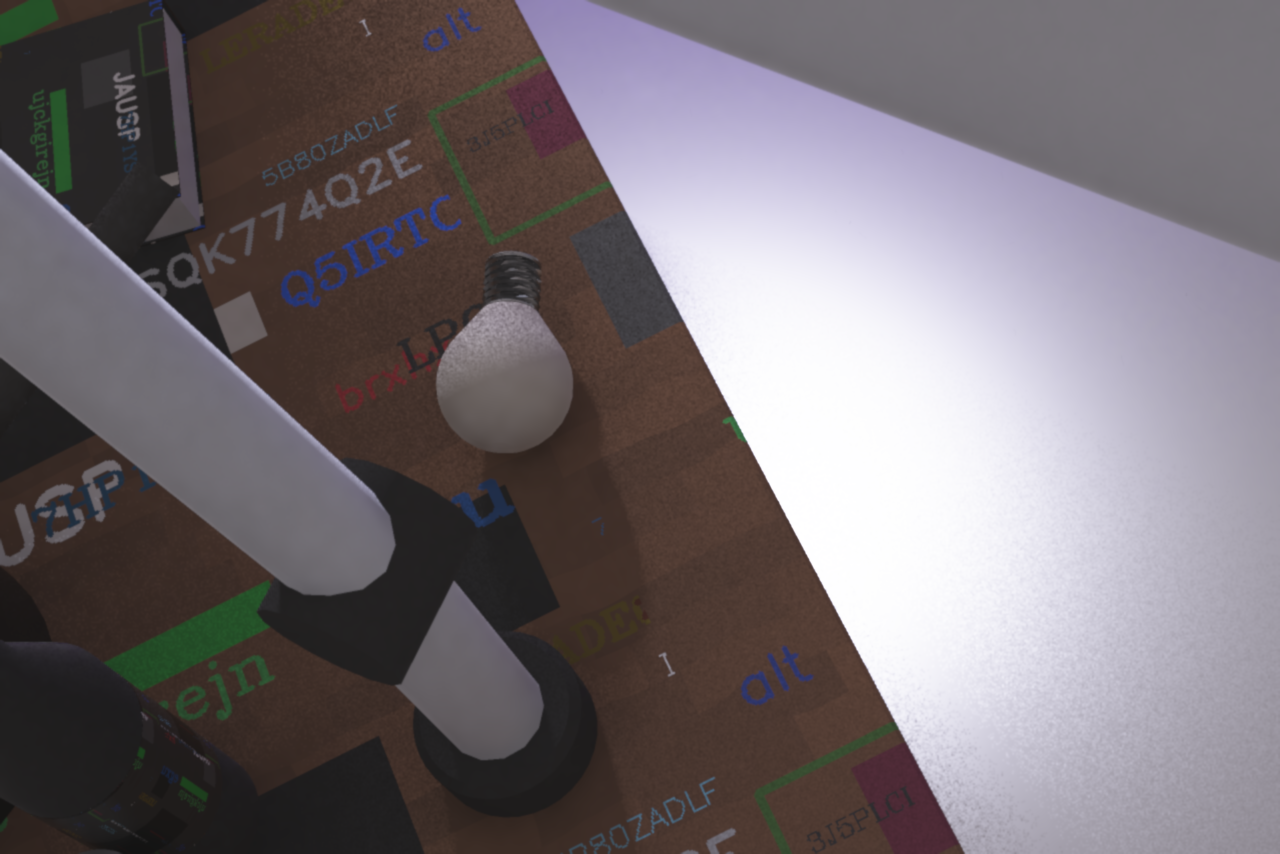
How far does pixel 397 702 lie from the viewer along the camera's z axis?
88.9 cm

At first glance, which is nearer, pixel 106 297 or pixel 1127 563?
pixel 106 297

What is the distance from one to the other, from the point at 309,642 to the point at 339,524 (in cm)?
6.5

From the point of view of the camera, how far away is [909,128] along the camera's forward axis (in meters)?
2.05

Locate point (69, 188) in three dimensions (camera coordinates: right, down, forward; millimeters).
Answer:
(-273, -114, 1010)

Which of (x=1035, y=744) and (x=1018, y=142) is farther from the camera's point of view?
(x=1035, y=744)

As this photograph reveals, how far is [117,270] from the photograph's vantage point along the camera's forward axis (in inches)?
22.43

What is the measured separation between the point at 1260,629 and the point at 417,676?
1185 millimetres

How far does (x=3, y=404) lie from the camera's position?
0.88 m

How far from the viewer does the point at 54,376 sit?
568mm

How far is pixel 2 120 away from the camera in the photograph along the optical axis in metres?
1.04

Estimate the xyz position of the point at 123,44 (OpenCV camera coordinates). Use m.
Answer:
(-0.255, -0.189, 1.042)

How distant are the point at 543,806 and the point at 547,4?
1495mm

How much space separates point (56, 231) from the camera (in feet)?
1.79

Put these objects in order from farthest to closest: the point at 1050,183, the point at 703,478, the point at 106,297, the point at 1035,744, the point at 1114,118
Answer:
the point at 1050,183 > the point at 1035,744 > the point at 703,478 > the point at 106,297 > the point at 1114,118

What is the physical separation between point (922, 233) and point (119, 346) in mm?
1494

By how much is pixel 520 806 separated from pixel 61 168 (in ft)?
1.32

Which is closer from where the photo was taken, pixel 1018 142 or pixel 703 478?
pixel 1018 142

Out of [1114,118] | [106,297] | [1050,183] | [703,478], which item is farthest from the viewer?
[1050,183]

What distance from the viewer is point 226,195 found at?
1025 millimetres

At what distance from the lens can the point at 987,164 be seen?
2.02 metres

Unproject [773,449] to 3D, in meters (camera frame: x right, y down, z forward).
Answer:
(0.123, 0.021, 1.935)

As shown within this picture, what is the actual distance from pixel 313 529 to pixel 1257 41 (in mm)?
449
